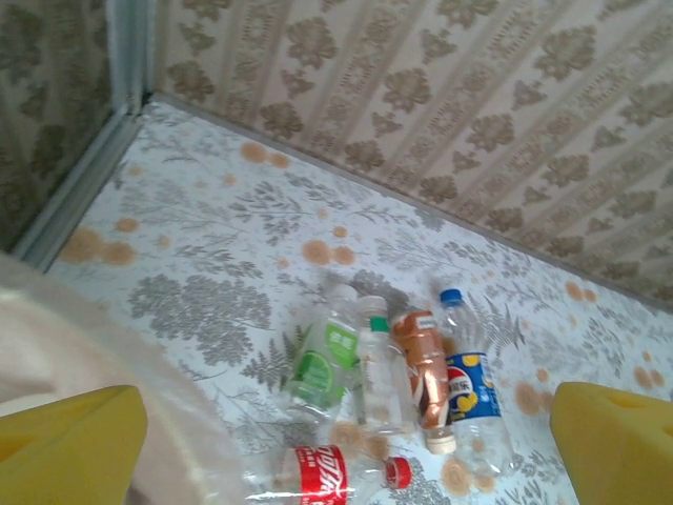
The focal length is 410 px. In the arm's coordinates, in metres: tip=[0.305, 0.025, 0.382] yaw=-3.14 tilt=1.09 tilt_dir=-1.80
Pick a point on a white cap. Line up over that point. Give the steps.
White cap: at (368, 304)
Where the gripper would land: (190, 495)
Gap right in the picture: about 0.167 m
Gap up in the picture: about 0.205 m
Picture right, in the arm's axes = (cos(yaw), sin(yaw)) = (cos(-3.14), sin(-3.14)) = (-1.000, -0.002)
Picture up, in the arm's axes = (-sin(yaw), cos(yaw)) = (0.002, -1.000)
Move = gap right * picture right + gap up * picture up = 0.167 * (-1.000, -0.002) + 0.205 * (0.002, -1.000) = (-0.167, -0.205) m
New position = tip + move = (0.305, 0.025) + (-0.167, -0.205) = (0.138, -0.180) m
Length of the move = sqrt((-0.167)^2 + (-0.205)^2) = 0.264 m
Lined up already (within 0.02 m)? 0.264 >= 0.02, so no
